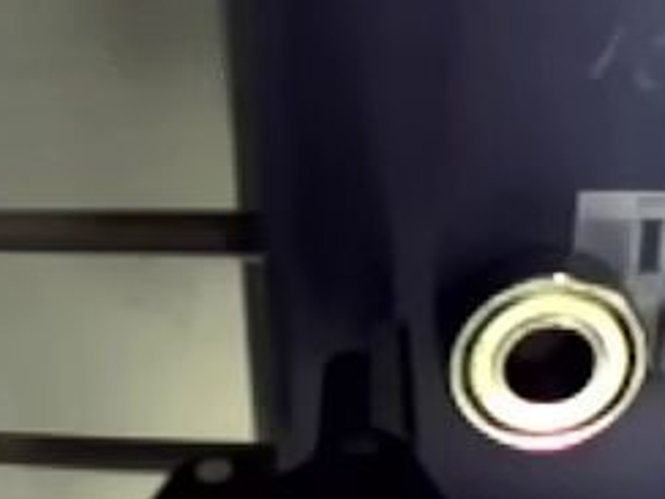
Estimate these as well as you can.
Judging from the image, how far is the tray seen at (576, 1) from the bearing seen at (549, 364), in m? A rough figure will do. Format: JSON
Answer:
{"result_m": 0.06}
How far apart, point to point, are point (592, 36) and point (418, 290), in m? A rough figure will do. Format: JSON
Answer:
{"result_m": 0.05}
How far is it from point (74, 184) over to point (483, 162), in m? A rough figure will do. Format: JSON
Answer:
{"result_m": 0.07}
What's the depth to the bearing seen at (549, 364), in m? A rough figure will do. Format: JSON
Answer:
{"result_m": 0.18}
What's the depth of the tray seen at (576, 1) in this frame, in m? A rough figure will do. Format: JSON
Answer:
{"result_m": 0.16}
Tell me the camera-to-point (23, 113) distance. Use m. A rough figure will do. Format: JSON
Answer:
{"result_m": 0.17}
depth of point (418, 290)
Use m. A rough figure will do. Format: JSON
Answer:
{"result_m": 0.18}
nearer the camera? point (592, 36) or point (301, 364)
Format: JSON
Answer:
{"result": "point (592, 36)"}
